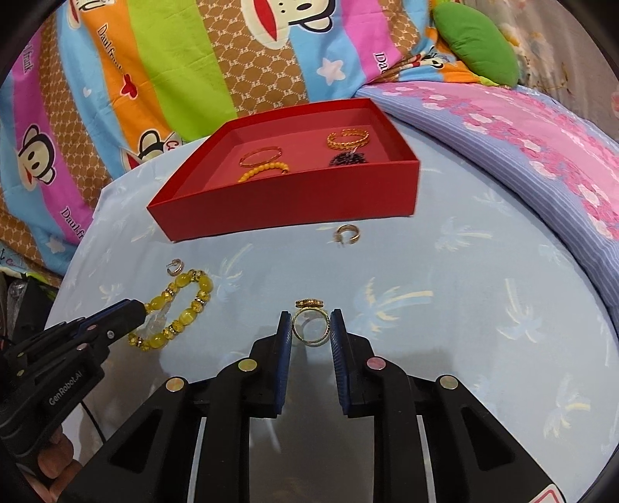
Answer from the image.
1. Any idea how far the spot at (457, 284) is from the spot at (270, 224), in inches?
approx 6.0 inches
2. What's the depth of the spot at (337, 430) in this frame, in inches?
It's 3.8 inches away.
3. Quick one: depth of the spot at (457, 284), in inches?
Maybe 5.4 inches.
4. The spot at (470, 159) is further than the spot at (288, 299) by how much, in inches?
The spot at (470, 159) sits 2.6 inches further back.
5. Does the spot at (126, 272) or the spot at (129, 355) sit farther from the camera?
Looks like the spot at (126, 272).
